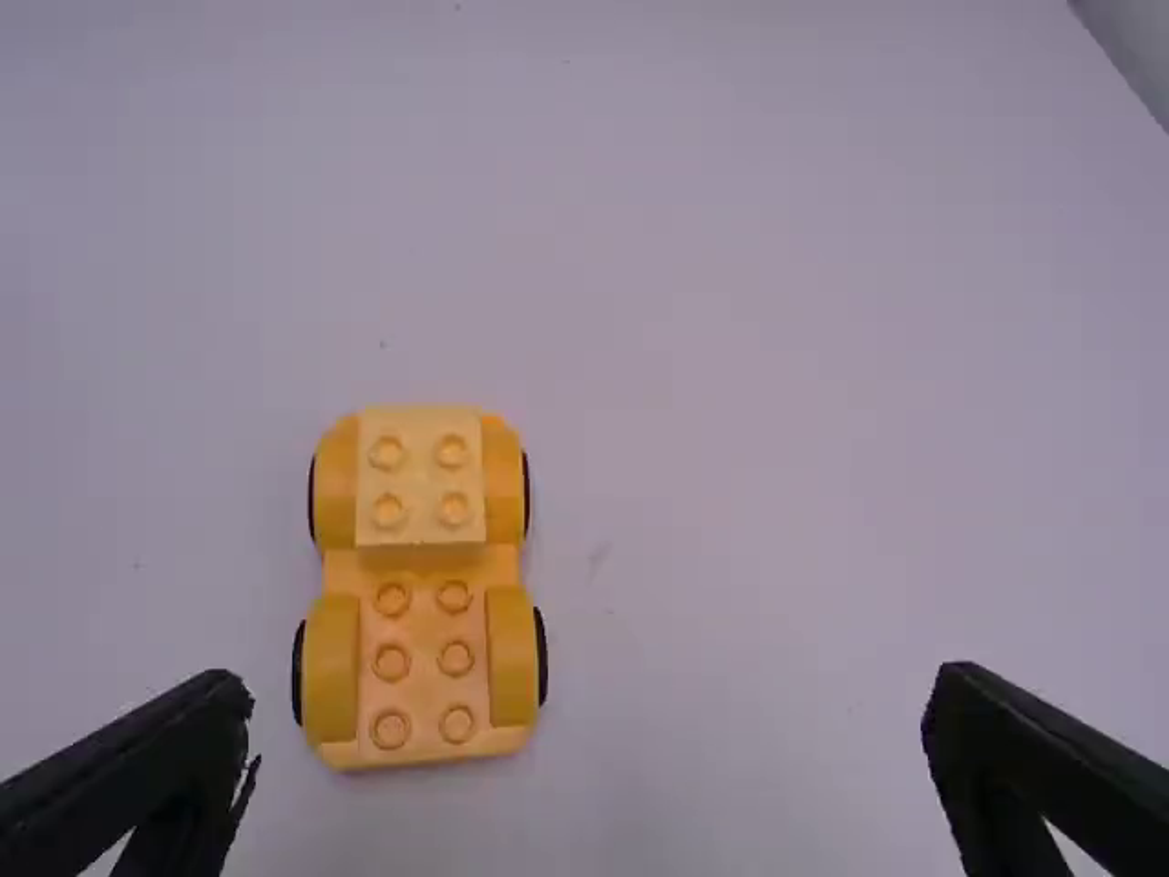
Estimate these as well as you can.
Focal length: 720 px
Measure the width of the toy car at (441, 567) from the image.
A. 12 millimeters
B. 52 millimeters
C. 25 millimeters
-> B
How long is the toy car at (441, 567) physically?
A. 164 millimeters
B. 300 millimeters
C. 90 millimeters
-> C
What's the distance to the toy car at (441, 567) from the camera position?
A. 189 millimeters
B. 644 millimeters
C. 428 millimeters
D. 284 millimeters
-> A
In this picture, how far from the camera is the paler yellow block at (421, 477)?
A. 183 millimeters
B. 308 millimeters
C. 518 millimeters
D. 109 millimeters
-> A
